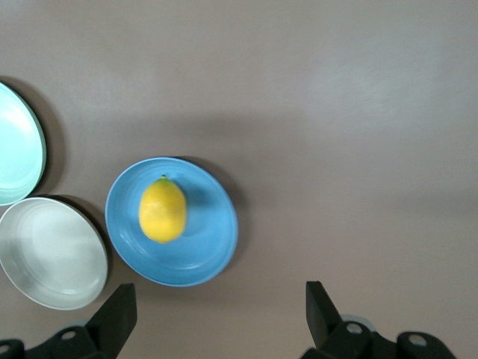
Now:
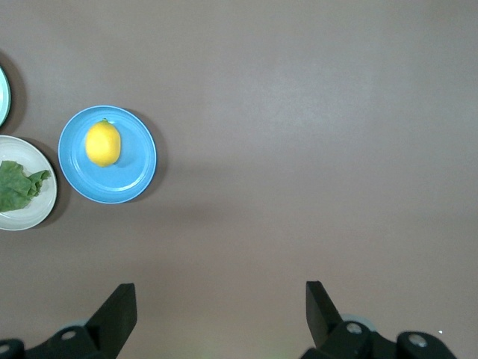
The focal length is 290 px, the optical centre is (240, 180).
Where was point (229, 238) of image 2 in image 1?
hidden
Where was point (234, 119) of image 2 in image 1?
[353, 168]
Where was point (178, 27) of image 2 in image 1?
[267, 29]
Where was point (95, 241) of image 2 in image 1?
[158, 323]
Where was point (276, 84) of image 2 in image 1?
[428, 112]
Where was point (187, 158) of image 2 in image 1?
[279, 224]
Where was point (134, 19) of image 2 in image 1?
[199, 23]
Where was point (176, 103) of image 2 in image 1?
[264, 146]
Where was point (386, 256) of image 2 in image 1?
out of view
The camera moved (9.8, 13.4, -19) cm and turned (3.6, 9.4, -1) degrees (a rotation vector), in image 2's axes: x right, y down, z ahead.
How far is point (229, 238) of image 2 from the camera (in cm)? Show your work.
Same point in image 1: hidden, so can't triangulate
Estimated depth ≈ 62.7 cm
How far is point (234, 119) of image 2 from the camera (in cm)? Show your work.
Same point in image 1: (353, 168)
Lens distortion: small
Corrected for the turn = (353, 168) rotated by (-3.6, -9.4, 1) degrees = (301, 188)
Shift in y = 188 − 119 = 69 px
Pixels from centre = 188 − 180 = 8 px
Depth = (focal length × move down − pixels from centre × move ahead) / shift = (290 × 13.4 − 8 × (-19)) / 69 = (3886 − (-152)) / 69 = 4038 / 69 = 58.5 cm
